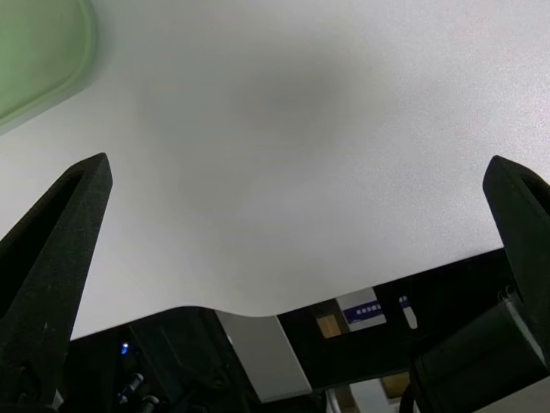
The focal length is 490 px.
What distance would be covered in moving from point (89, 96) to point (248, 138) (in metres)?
0.094

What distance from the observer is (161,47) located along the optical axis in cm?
25.1

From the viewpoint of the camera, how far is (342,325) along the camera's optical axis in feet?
1.332

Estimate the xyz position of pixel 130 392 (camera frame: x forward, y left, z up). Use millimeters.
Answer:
(472, 140, -179)

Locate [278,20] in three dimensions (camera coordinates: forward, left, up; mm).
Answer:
(237, -1, 91)

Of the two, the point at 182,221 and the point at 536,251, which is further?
the point at 182,221

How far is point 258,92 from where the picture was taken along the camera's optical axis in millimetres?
250

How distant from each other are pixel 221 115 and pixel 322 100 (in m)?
0.054

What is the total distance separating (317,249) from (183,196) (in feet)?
0.266

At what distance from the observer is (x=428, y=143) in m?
0.244

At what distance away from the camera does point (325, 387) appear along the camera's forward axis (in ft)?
1.386

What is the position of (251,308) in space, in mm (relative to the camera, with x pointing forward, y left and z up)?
(297, 15, -61)

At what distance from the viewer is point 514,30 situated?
8.68 inches

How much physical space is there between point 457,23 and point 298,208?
4.66 inches

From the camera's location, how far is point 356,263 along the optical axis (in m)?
0.273

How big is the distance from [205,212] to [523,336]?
0.560 ft

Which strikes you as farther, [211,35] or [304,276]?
[304,276]

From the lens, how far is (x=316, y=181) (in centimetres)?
26.1

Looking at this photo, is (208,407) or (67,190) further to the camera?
(208,407)

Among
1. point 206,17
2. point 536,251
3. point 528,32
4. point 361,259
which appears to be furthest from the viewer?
point 361,259

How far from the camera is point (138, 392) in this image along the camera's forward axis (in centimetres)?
48.0

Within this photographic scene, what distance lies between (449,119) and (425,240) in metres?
0.064

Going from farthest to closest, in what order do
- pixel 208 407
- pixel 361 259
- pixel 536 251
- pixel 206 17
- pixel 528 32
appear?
1. pixel 208 407
2. pixel 361 259
3. pixel 206 17
4. pixel 528 32
5. pixel 536 251
